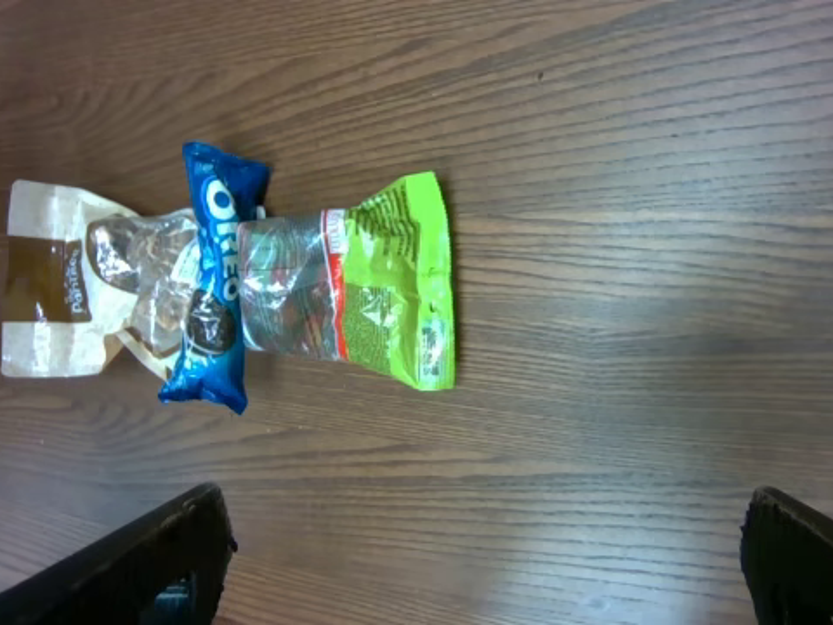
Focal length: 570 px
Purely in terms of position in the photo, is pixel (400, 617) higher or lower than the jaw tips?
Lower
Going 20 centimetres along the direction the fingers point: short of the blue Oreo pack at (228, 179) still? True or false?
True
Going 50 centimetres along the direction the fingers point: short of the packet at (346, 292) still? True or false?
False
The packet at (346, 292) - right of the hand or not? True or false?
False
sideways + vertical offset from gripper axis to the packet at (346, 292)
Left by 9.0 centimetres, down by 7.1 centimetres
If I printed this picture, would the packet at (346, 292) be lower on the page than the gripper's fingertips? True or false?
False
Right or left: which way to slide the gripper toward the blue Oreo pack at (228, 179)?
left
